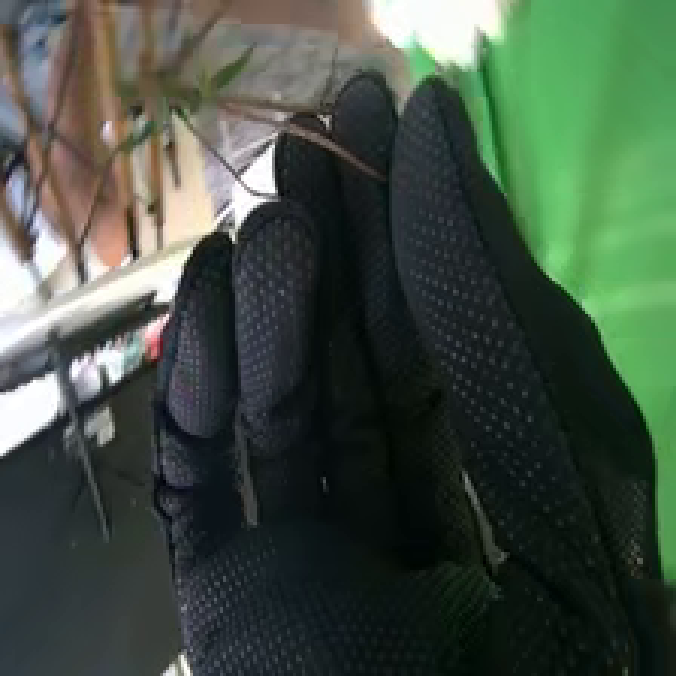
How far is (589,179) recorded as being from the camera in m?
1.016

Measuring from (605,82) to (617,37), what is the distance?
65mm

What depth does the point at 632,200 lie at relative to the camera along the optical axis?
965 mm

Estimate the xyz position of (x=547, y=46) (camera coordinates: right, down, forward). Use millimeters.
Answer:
(628, -495, 1028)

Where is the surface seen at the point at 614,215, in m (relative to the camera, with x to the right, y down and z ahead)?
(0.805, -0.199, 0.996)

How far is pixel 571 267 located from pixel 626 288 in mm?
142

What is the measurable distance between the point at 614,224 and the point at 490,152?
38.0cm

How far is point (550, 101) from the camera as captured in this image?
1.044m

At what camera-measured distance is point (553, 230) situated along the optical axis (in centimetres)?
109.7

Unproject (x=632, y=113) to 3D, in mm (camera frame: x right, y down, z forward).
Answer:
(802, -345, 932)

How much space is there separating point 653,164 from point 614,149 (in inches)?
3.58

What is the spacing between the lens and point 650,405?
1.023 metres

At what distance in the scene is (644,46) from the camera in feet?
2.937

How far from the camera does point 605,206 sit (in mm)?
1004

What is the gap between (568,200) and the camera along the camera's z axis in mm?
1059

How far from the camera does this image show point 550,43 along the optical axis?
40.19 inches
